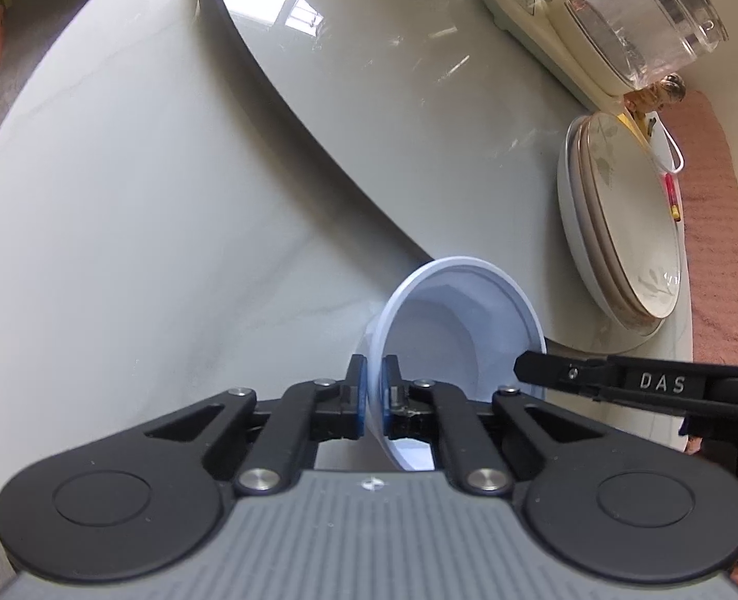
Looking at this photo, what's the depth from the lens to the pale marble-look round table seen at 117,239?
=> Maybe 15.5 cm.
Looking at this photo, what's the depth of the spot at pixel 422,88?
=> Maybe 23.1 cm.
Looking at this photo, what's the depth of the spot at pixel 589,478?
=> Maybe 5.7 cm.
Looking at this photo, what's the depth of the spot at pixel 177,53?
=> Maybe 17.8 cm.
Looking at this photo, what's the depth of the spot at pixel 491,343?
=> Maybe 21.0 cm.
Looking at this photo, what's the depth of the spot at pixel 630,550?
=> Maybe 3.8 cm.
